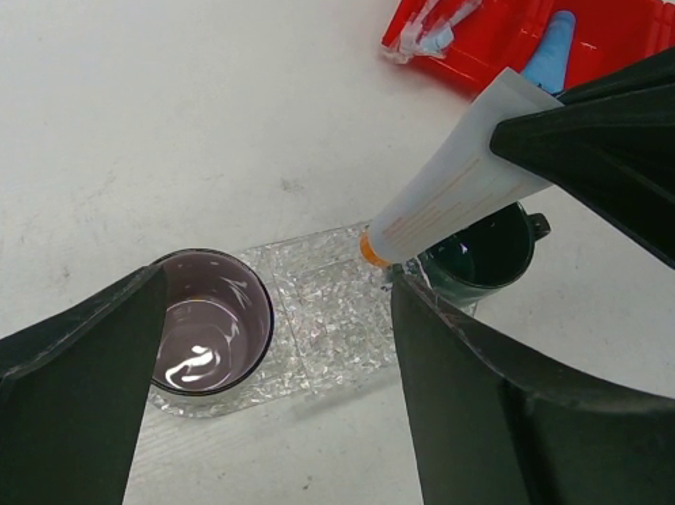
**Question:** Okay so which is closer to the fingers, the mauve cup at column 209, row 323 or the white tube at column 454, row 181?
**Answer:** It would be the white tube.

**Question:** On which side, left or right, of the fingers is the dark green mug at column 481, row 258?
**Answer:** Right!

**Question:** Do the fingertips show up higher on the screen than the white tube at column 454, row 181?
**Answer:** No.

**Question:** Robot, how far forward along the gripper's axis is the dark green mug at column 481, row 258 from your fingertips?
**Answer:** About 6.9 inches along the axis.

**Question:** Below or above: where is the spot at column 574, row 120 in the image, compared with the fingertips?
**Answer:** The spot at column 574, row 120 appears above the fingertips in the image.

